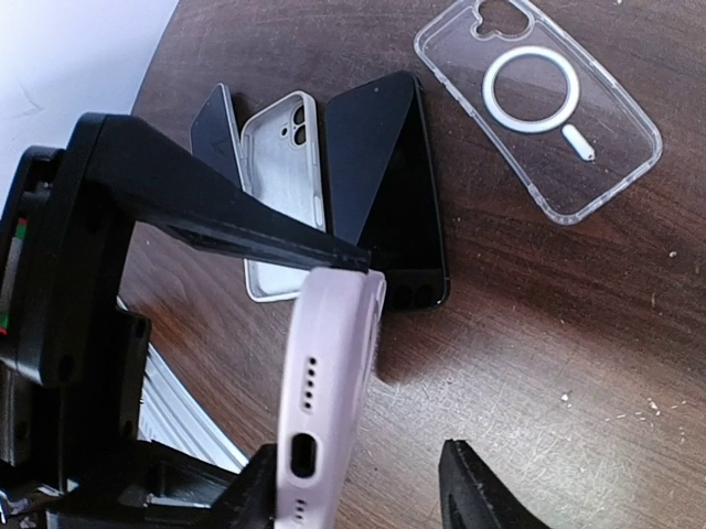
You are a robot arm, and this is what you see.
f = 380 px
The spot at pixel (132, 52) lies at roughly 0.45 m from the camera.
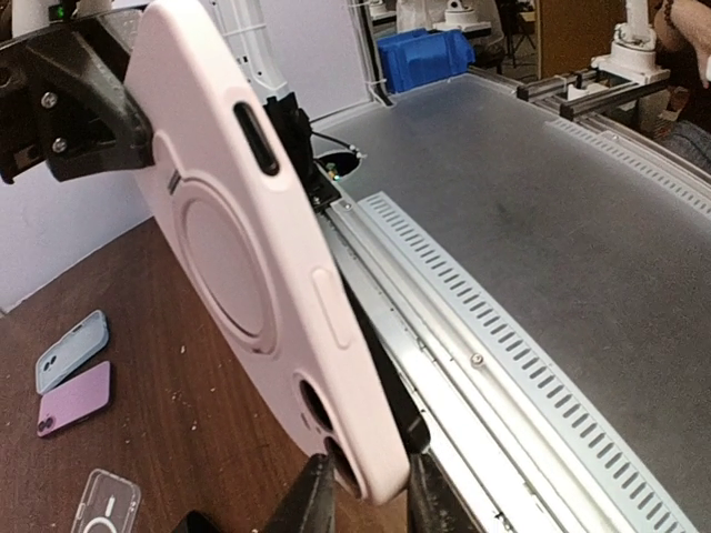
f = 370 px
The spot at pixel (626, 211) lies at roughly 0.38 m from the camera.
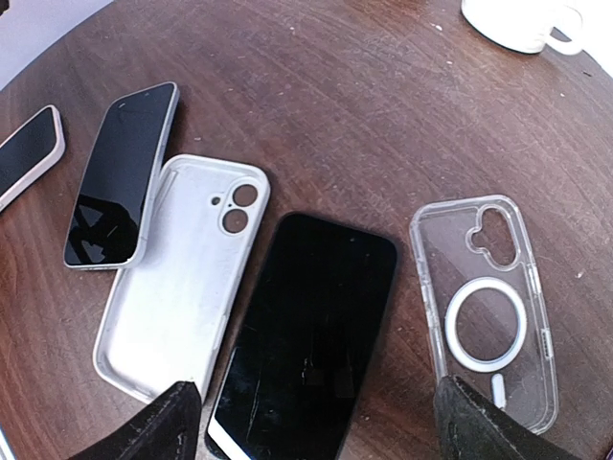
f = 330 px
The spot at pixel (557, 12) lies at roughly 0.20 m from the camera.
